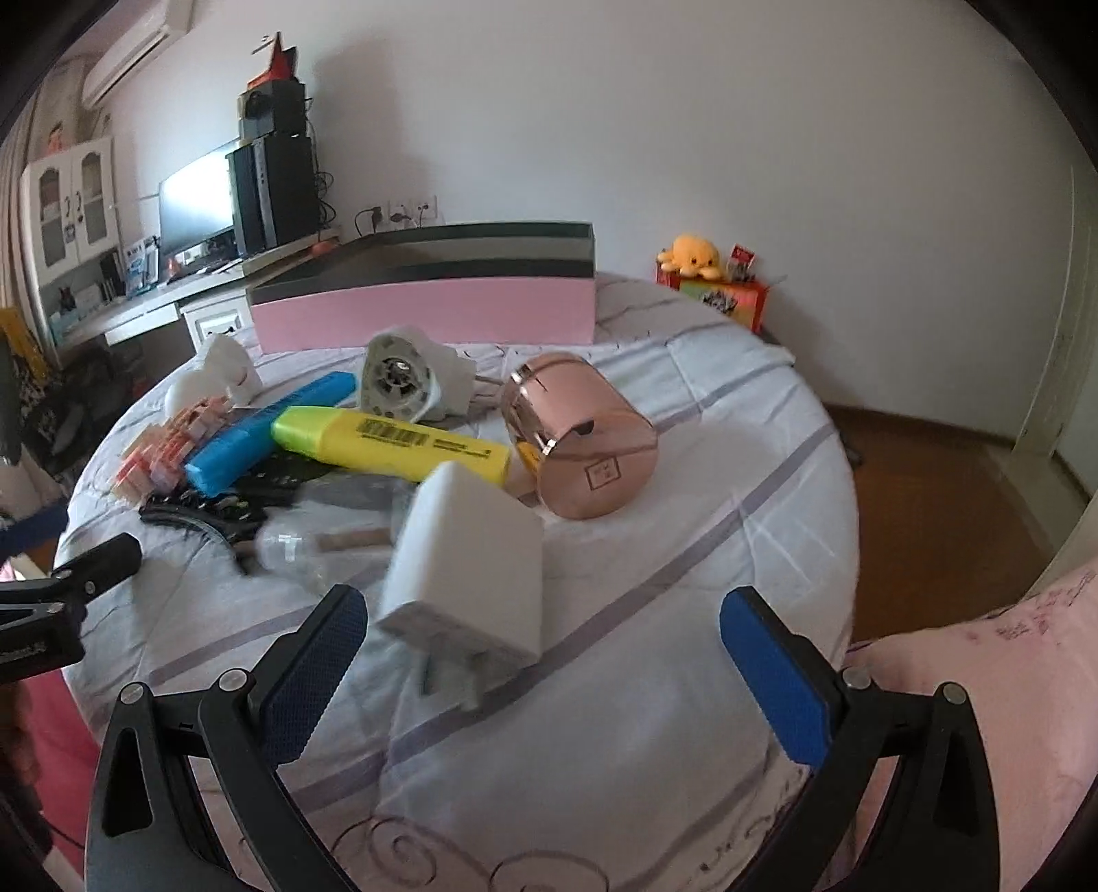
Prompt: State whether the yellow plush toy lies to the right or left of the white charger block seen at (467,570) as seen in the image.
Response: right

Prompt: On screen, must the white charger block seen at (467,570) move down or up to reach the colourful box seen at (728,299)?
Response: up

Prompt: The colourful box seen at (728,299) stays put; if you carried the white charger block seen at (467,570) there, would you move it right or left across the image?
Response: right

